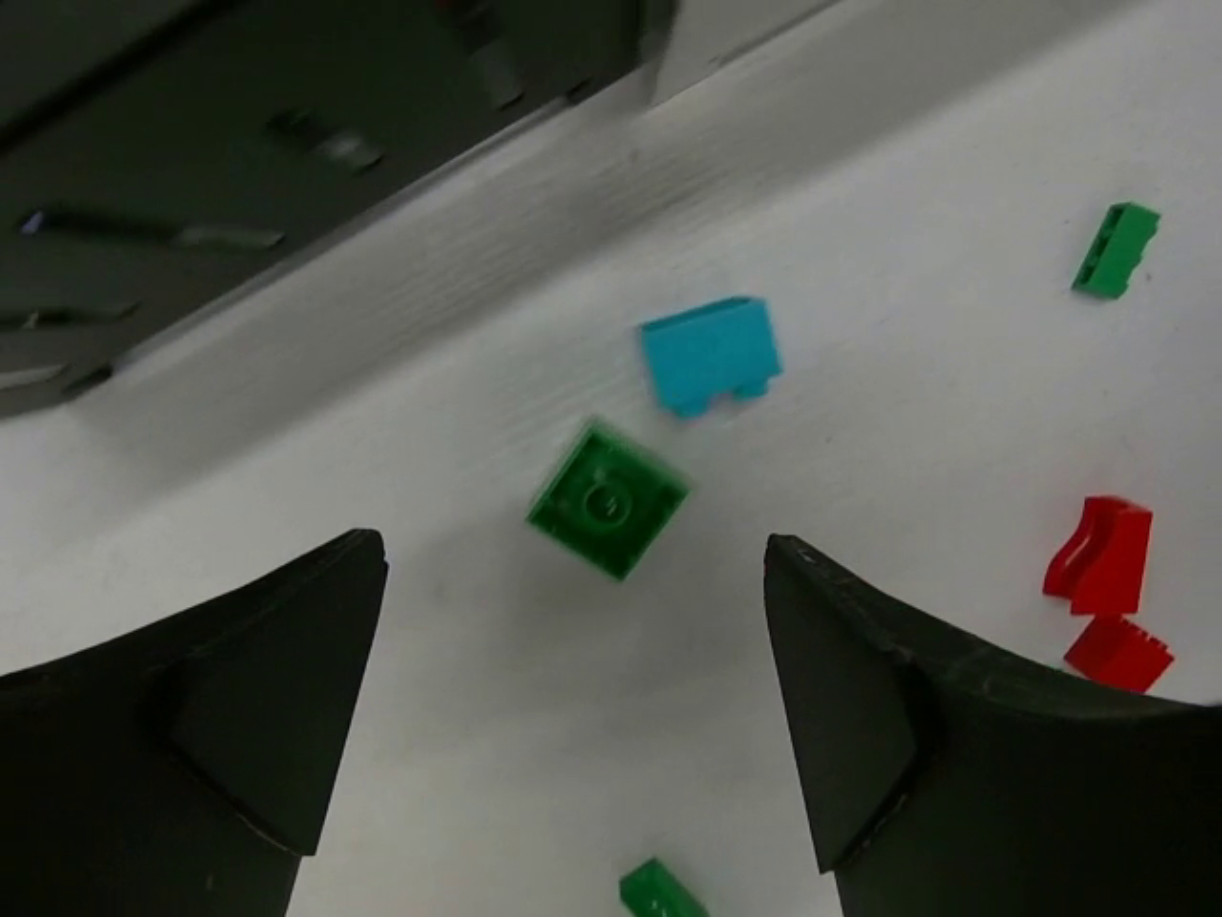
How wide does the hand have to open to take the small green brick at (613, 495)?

It measures about 3.1 cm.

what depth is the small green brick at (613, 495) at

The depth is 20.2 cm.

